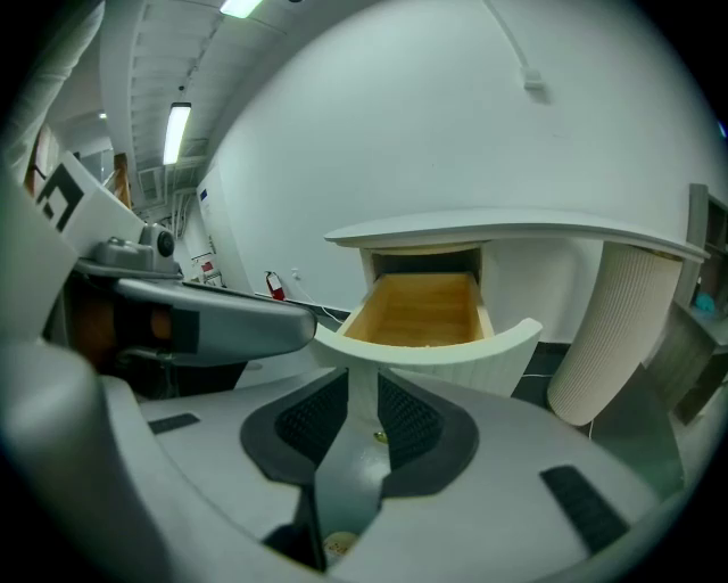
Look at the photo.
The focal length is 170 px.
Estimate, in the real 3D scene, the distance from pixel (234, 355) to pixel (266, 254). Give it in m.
1.931 metres
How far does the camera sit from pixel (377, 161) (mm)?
764 millimetres
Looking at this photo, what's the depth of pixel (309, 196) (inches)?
42.3 inches
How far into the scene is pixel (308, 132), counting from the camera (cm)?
86.1 centimetres
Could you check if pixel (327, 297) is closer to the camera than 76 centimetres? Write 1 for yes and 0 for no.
0
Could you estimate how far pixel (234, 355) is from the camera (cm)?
6.2 centimetres
